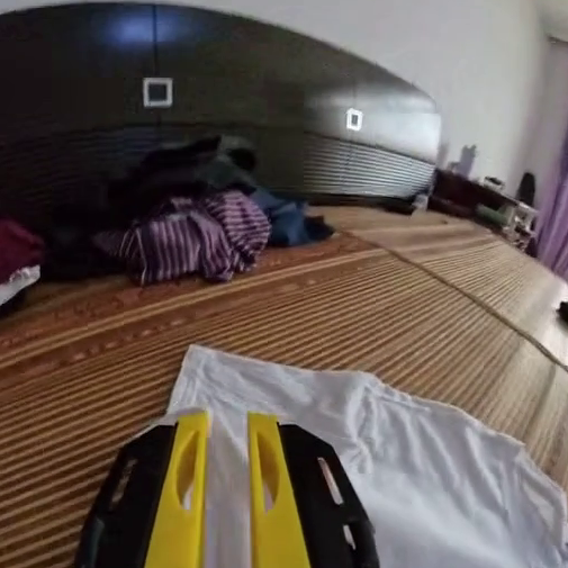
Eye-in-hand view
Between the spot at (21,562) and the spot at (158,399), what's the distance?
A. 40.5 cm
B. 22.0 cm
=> B
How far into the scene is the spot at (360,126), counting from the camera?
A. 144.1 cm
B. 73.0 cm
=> A
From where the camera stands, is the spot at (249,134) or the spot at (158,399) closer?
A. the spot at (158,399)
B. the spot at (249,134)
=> A
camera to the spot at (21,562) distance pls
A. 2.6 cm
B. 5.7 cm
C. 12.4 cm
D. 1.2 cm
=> C
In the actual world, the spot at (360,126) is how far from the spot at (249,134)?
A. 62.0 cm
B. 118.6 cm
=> A
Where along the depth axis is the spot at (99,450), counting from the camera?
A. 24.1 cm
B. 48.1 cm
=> A
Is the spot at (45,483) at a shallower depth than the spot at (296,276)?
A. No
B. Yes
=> B
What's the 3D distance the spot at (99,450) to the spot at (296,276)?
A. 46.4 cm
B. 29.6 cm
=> A
